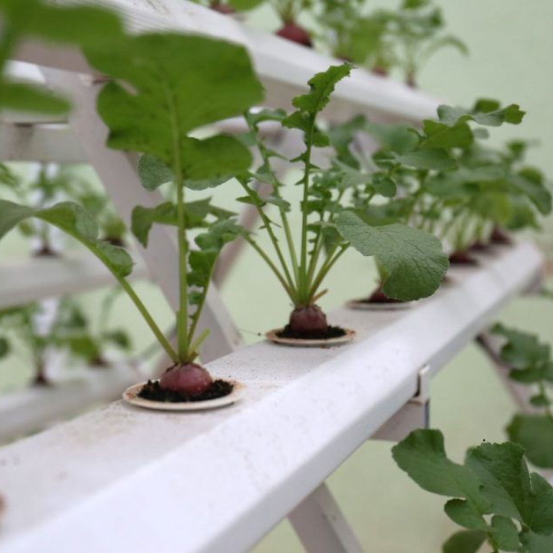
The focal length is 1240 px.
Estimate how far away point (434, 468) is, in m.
0.727
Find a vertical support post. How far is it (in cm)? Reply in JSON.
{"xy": [136, 195], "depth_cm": 82.0}
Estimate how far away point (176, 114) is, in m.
0.572
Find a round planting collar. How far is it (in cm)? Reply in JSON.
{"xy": [183, 405], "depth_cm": 59.9}
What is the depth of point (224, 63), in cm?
52.0
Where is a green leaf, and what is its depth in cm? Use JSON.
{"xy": [11, 215], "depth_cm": 58.9}
